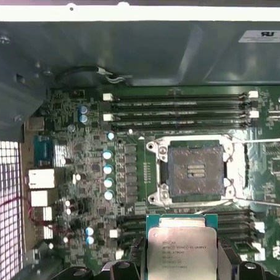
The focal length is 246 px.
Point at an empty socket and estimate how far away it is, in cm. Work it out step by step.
Location: (194, 170)
Endpoints: (168, 172), (224, 171)
Span in the image = sqrt((224 - 168)^2 + (172 - 171)^2) = 56 px
True span: about 5.9 cm
Distance = focal length * true span / span in the image = 246 * 5.9 / 56 = 25.9 cm
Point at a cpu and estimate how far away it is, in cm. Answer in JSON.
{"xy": [181, 249], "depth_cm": 14.9}
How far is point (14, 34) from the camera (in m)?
0.135
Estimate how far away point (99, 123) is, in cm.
25.4
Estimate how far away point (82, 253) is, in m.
0.253
